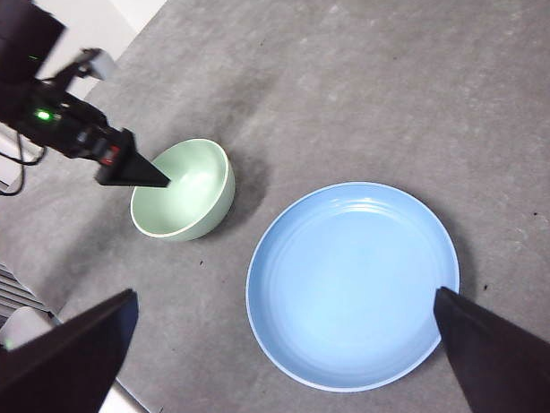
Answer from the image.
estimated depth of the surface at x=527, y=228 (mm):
347
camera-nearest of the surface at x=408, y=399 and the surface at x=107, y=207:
surface at x=408, y=399
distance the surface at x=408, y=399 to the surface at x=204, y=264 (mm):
255
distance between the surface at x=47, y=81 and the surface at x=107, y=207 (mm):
243
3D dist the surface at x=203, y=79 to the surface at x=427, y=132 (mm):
381
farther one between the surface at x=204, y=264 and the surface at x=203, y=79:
surface at x=203, y=79
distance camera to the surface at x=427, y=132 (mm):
435
